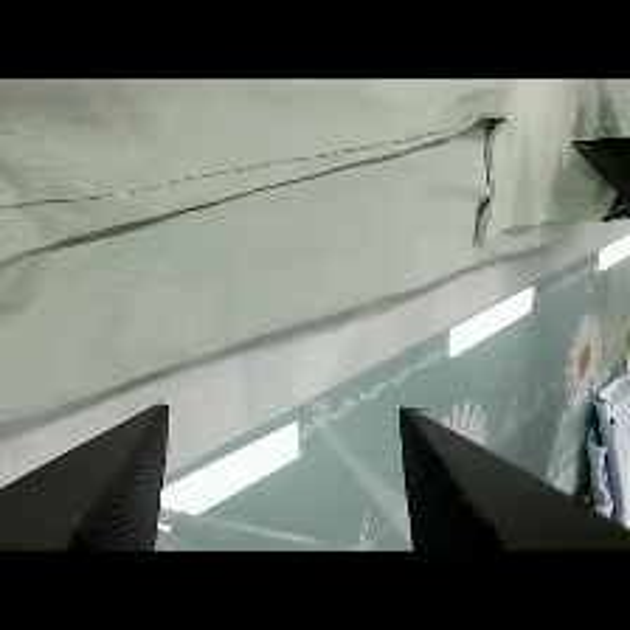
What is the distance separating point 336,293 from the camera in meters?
0.413

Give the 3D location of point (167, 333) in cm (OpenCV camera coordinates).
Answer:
(-6.0, 0.4, 32.0)

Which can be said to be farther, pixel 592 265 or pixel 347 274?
pixel 592 265

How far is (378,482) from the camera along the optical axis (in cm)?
48.5

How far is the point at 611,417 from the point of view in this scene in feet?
2.838

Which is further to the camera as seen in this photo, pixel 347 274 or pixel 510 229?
pixel 510 229

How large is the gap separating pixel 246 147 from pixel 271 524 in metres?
0.216

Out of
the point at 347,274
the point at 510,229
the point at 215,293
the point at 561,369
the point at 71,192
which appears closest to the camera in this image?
the point at 71,192

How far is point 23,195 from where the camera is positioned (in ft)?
0.847

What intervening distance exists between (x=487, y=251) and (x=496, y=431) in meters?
0.177

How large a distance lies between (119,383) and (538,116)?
0.464 meters

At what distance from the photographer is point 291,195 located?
1.215 feet

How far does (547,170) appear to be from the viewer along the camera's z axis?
2.054 ft

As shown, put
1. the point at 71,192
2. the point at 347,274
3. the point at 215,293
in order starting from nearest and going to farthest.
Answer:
the point at 71,192 → the point at 215,293 → the point at 347,274

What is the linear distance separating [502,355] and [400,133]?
10.28 inches

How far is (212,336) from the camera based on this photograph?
342 millimetres

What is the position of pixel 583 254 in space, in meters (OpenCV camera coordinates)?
(0.316, -0.078, 0.735)

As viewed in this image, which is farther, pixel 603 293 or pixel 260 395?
pixel 603 293

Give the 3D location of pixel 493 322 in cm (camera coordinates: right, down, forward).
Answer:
(17.5, -0.3, 59.0)

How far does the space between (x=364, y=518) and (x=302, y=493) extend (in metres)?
0.081

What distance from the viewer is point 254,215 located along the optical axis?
1.151 ft

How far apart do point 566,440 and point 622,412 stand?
0.174m

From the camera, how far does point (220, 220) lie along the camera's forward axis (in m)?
0.335
